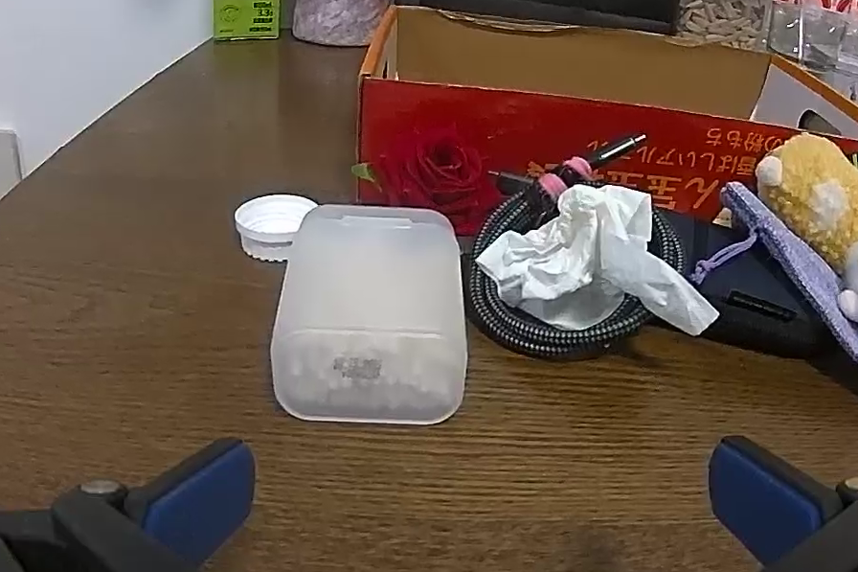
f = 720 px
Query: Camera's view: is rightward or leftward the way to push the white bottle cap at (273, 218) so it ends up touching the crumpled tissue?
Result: rightward
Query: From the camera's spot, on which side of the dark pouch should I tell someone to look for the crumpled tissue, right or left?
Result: left
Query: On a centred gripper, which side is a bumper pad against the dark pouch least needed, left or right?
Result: left
